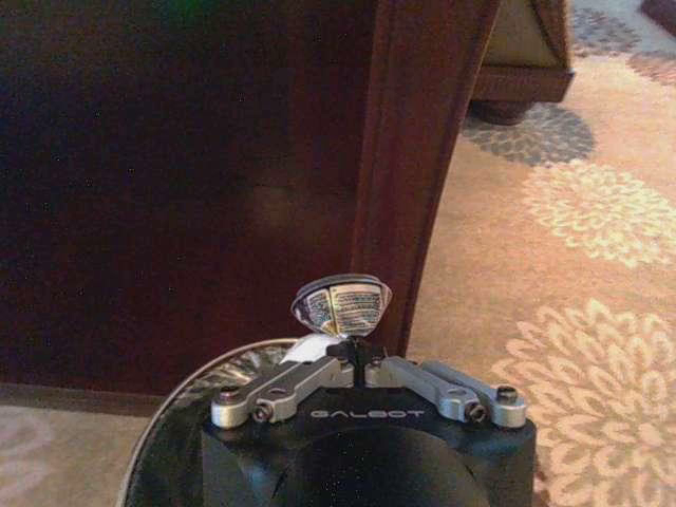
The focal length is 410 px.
Prompt: How much distance separates the camera from pixel column 556, row 438?
[A] 42.0 inches
[B] 23.0 inches
Response: [B]

Prompt: What's the camera's distance to pixel column 631, row 484?
[A] 21.6 inches
[B] 14.2 inches
Response: [A]

Prompt: What depth does the camera see pixel column 557, row 240 at?
[A] 33.9 inches
[B] 8.0 inches
[C] 16.5 inches
Response: [A]

